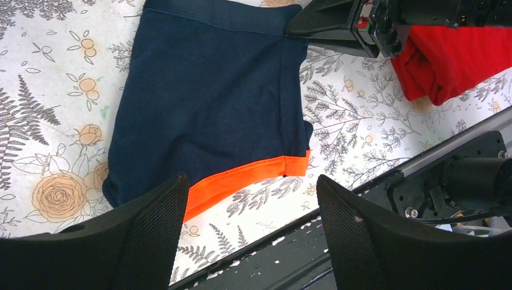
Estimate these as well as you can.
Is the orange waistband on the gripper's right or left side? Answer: left
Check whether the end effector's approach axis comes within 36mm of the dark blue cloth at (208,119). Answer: No
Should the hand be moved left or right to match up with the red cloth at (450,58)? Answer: right
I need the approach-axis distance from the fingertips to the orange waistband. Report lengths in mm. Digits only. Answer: 47
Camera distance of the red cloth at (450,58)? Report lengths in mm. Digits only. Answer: 292
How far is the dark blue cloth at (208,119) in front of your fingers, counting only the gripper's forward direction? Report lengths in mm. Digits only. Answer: 90
